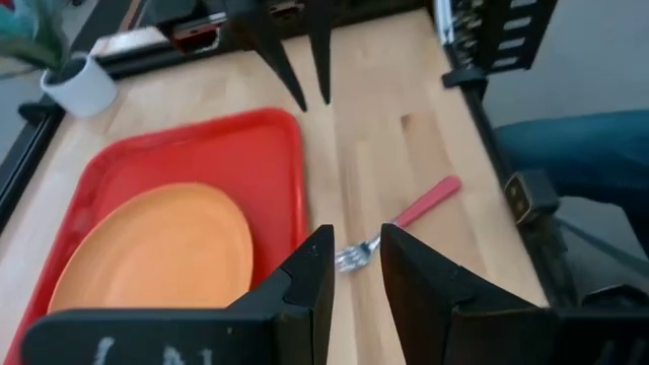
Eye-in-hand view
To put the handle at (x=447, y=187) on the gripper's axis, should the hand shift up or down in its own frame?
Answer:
down
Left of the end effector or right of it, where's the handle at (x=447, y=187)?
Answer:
right
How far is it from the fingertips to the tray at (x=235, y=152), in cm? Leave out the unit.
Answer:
41.7
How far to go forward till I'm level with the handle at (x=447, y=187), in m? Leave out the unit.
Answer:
0.264
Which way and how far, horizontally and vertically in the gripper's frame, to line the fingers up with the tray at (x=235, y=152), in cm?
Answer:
14.9 left, then 6.6 down
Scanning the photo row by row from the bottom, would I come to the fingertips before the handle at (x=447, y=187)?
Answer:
yes
